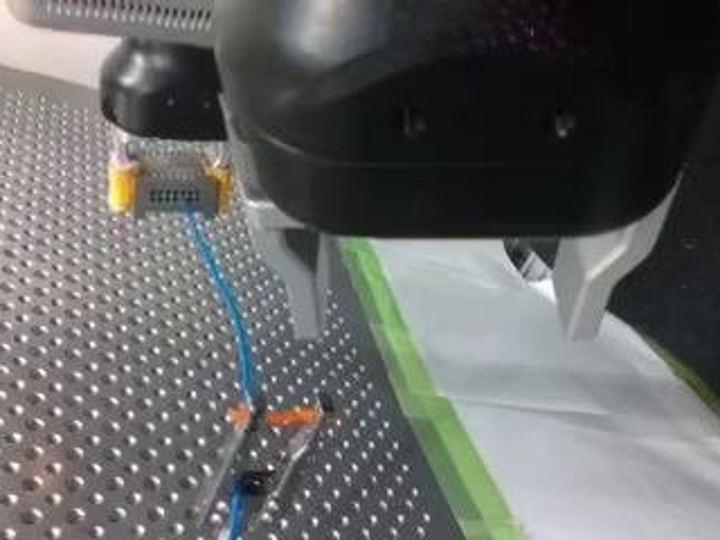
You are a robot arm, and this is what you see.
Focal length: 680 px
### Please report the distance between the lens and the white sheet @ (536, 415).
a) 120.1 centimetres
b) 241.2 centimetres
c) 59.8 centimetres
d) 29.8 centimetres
c) 59.8 centimetres

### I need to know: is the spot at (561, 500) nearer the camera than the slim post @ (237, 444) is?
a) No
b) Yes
a) No

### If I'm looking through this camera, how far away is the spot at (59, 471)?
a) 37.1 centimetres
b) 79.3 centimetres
a) 37.1 centimetres

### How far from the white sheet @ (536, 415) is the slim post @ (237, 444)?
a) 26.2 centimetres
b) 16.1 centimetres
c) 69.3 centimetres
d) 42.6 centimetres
d) 42.6 centimetres

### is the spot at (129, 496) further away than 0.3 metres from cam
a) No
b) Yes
b) Yes

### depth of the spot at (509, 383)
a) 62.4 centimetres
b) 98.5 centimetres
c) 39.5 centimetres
a) 62.4 centimetres

